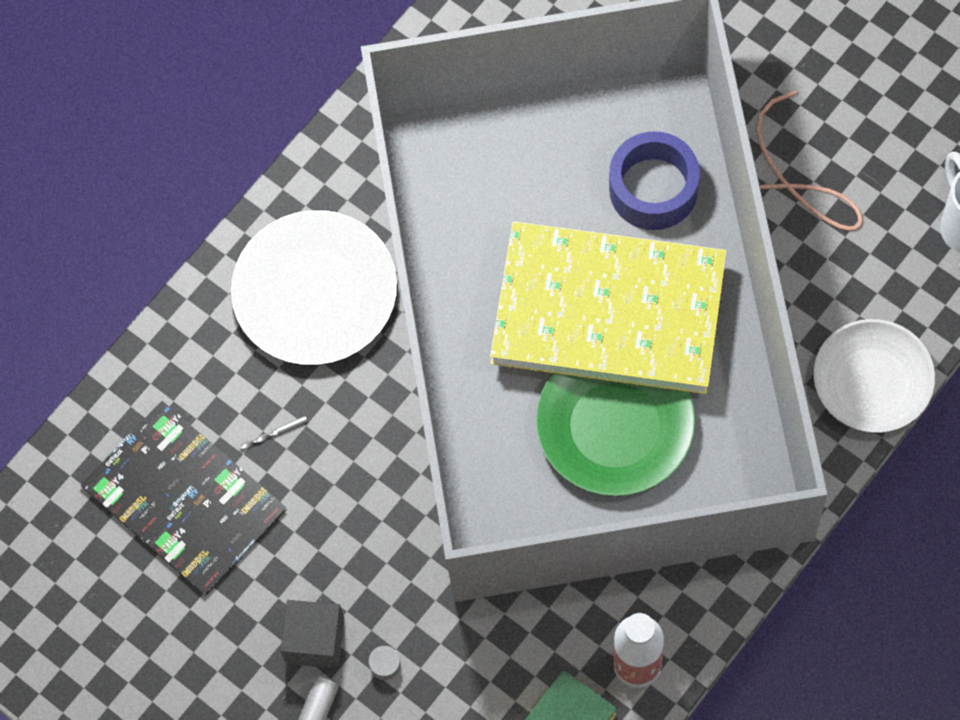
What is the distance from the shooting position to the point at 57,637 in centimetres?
284.5

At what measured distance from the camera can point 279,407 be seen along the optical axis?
2.927 metres

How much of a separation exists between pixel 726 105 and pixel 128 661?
35.54 inches

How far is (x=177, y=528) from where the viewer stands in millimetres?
2872

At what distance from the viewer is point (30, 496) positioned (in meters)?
2.903

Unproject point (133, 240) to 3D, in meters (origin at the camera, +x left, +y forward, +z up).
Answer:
(0.537, 4.024, 0.185)

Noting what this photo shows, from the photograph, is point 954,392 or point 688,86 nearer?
point 688,86

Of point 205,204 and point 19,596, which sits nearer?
point 19,596

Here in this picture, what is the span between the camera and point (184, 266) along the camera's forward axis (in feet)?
9.815

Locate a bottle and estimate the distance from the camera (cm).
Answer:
(638,651), 268.0 cm

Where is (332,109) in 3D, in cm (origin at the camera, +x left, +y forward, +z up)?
(17.3, 305.3, 29.4)

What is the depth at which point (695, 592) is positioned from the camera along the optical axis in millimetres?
2832

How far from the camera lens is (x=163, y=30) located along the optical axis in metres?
4.149

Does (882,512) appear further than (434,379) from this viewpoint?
Yes

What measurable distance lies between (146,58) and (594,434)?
1.512 m

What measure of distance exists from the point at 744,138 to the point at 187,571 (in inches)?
30.40

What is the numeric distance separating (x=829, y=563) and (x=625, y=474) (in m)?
1.007

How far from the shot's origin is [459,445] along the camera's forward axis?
2.899 meters
